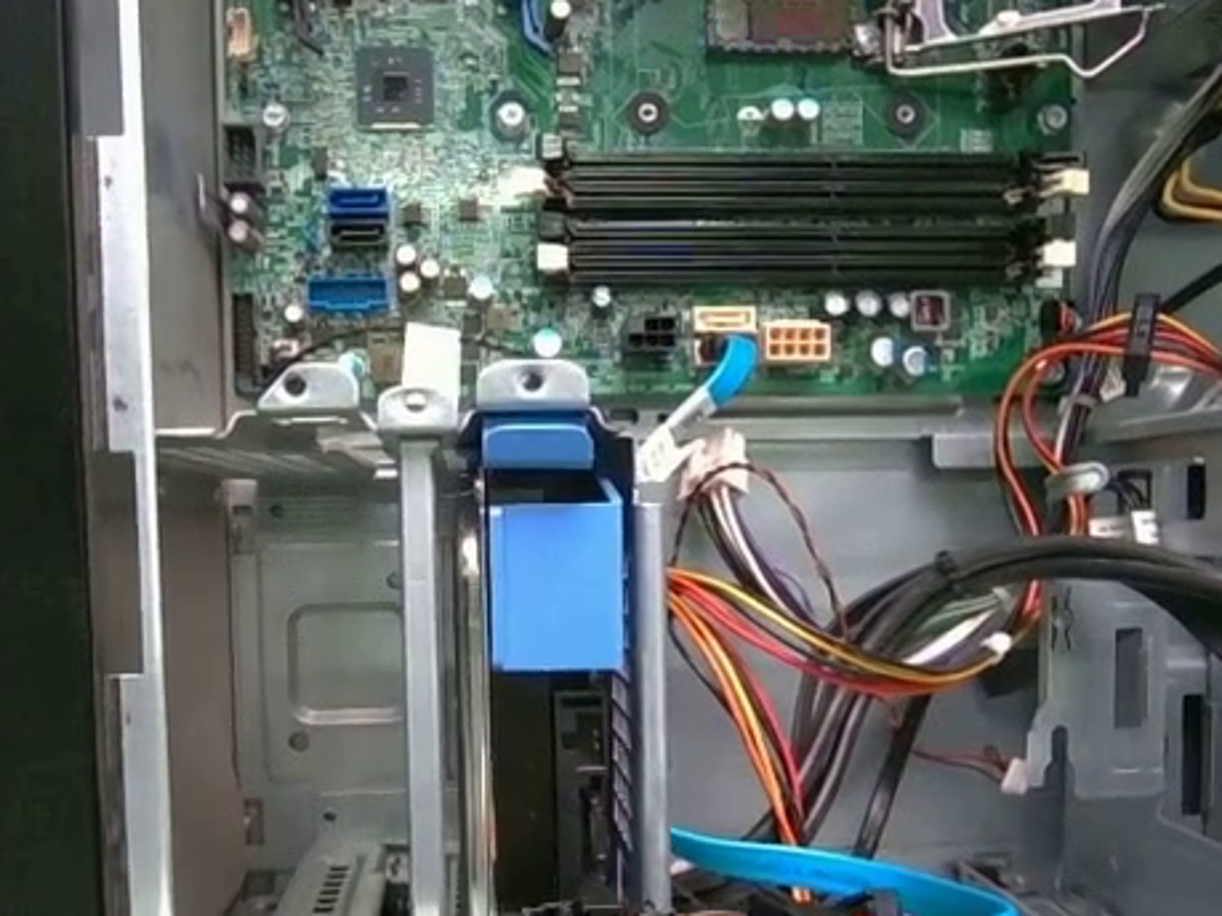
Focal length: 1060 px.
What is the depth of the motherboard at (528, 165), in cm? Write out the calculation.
True span ≈ 22.9 cm
Opposite edges: (224, 165), (1052, 165)
Span in pixels = 1052 − 224 = 828 px
Distance = focal length × true span ÷ span in pixels = 1060 × 22.9 ÷ 828 = 29.3 cm
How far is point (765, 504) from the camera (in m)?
0.314
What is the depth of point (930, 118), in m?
0.300
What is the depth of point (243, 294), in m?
0.291
